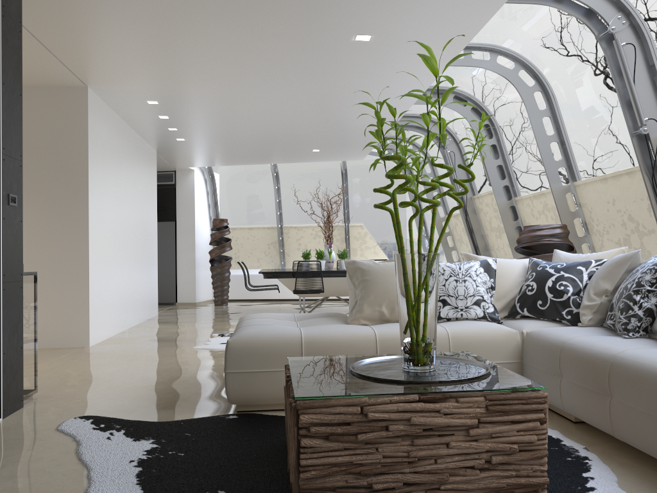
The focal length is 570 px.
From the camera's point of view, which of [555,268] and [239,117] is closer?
[555,268]

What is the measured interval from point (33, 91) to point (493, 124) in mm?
5762

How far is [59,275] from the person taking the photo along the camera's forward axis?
6285 mm

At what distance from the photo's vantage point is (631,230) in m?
5.58

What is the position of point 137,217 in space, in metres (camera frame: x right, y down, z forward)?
(-2.90, -0.44, 8.65)

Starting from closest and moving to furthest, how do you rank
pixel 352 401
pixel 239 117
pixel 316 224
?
pixel 352 401
pixel 239 117
pixel 316 224

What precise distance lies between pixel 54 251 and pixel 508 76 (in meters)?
5.38

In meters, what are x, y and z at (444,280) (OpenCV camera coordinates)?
(0.81, 0.24, 3.98)

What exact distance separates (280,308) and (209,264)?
2810 millimetres

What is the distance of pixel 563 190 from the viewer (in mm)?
6345

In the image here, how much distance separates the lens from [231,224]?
13354mm

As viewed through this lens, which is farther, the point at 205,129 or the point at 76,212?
the point at 205,129

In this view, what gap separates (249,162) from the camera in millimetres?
11369

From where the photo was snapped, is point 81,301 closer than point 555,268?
No

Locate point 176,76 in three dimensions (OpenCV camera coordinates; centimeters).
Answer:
(-162, -181, 605)

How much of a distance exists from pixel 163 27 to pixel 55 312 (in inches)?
133

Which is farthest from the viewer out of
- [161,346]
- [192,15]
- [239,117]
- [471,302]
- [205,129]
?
[205,129]

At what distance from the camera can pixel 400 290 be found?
2526 millimetres

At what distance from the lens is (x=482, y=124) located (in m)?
2.47

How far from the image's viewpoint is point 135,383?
4343 millimetres

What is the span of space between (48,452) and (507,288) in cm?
304

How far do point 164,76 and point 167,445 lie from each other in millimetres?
4377

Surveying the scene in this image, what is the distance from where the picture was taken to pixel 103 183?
691 cm
